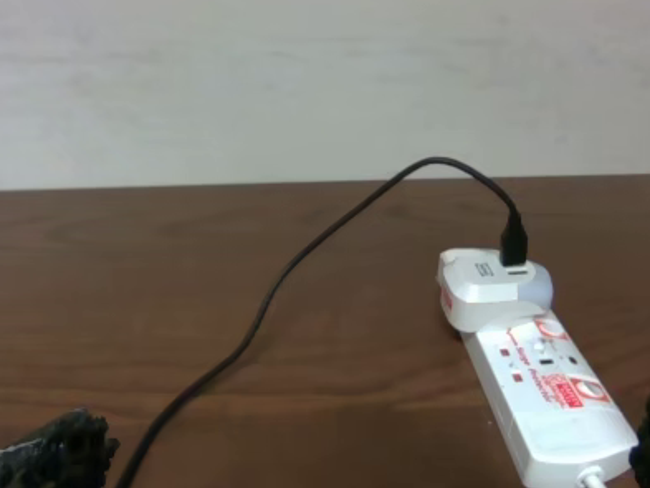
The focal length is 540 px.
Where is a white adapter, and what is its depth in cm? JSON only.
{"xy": [564, 425], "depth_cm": 28.2}
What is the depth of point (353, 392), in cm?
33.8
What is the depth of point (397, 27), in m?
0.545
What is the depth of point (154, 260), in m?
0.476
